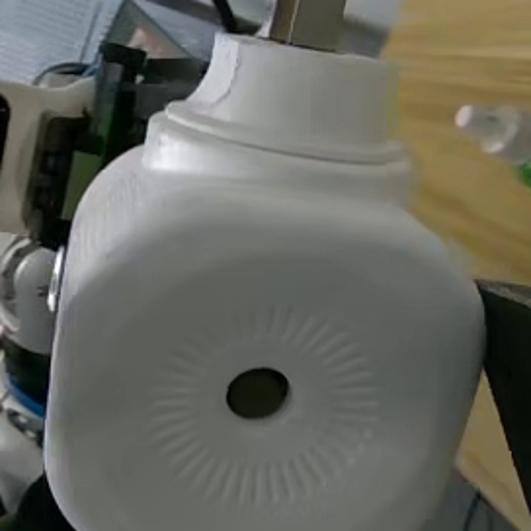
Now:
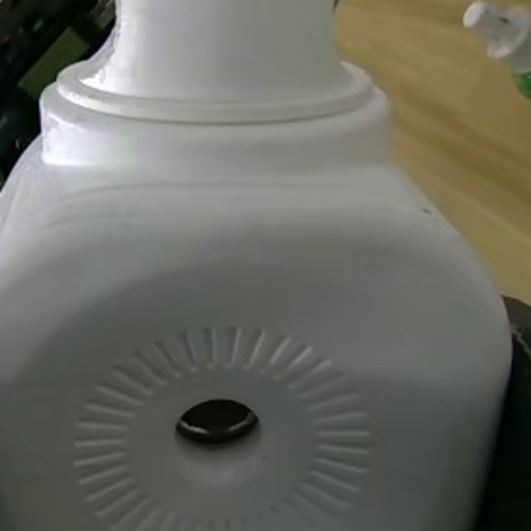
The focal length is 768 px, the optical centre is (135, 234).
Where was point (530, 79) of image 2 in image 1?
[527, 169]
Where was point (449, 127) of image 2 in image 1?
[464, 220]
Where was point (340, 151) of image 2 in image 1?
moved
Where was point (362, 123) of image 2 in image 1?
moved
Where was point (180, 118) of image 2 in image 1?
moved
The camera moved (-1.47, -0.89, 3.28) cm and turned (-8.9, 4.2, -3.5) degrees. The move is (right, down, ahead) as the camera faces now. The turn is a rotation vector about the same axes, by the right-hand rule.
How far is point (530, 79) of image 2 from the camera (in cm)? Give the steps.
Match in image 1: (527, 169)
Lens distortion: small
Corrected for the turn = (527, 169) rotated by (8.9, -4.2, 3.5) degrees = (473, 73)
Shift in x = 473 - 530 = -57 px
Pixels from centre = 473 - 135 = 338 px
Depth = (focal length · move right - pixels from centre · move ahead) / shift = (768 · (-1.47) - 338 · 3.28) / (-57) = (-1128.96 - 1108.64) / (-57) = -2237.6 / (-57) = 39.3 cm
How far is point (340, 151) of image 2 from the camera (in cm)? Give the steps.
Match in image 1: it moved, so can't triangulate
Depth by eye ≈ 7.3 cm
